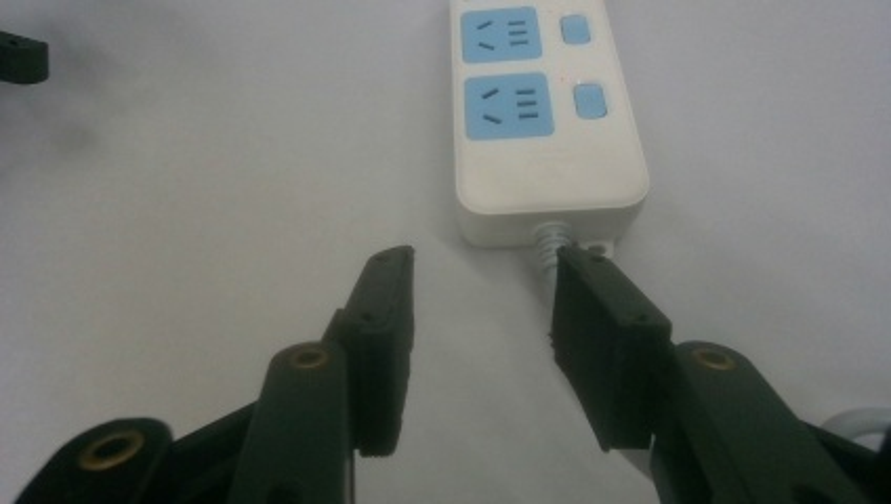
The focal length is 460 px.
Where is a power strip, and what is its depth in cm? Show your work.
Position in the image: (549, 152)
Endpoints: (454, 124), (633, 124)
Size in the image = 633 - 454 = 179 px
Actual size ≈ 6.9 cm
Distance from the camera = focal length × actual size / size in the image = 460 × 6.9 / 179 = 17.7 cm
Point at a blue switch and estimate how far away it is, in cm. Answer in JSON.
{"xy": [574, 24], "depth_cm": 20.2}
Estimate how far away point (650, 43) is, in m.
0.233
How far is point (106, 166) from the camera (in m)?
0.225
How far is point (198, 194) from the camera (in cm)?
21.3
